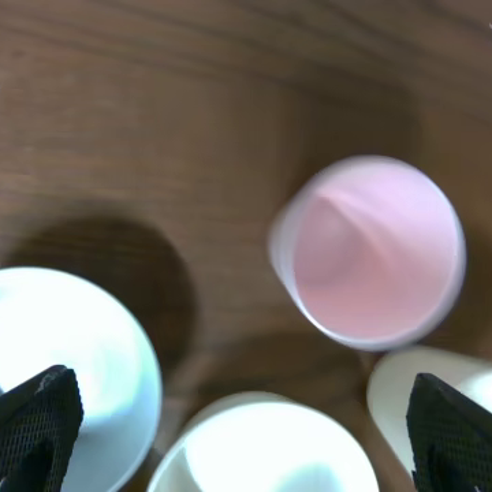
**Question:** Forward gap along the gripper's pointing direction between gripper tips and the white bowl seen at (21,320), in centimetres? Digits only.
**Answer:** 13.0

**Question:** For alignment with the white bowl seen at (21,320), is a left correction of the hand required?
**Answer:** yep

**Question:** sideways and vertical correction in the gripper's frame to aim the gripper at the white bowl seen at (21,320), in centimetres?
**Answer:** left by 12.0, then down by 6.7

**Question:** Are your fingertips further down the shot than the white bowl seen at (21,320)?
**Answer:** yep

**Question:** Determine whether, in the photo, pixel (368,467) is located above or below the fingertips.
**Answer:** below

